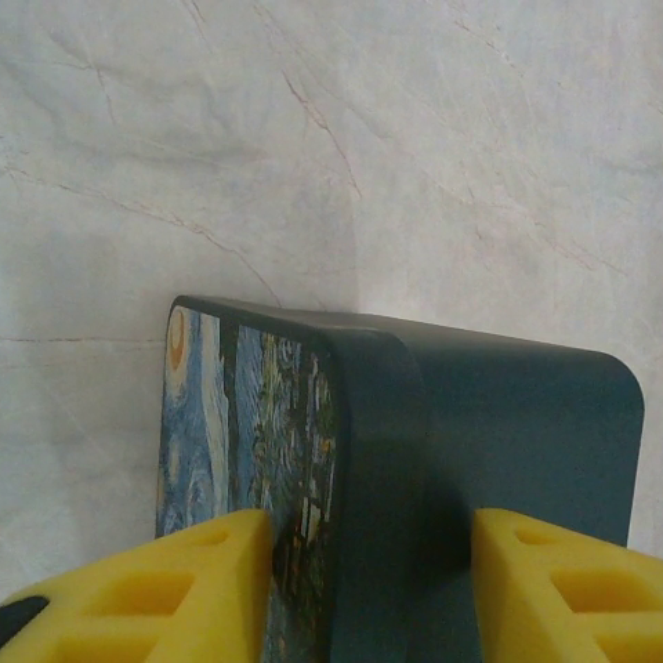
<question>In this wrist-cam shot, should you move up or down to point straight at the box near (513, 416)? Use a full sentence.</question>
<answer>In the wrist camera frame, the gripper points at the box near (513, 416) by going up.</answer>
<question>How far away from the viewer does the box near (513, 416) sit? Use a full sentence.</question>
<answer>The box near (513, 416) appears at a camera distance of 0.09 m.</answer>
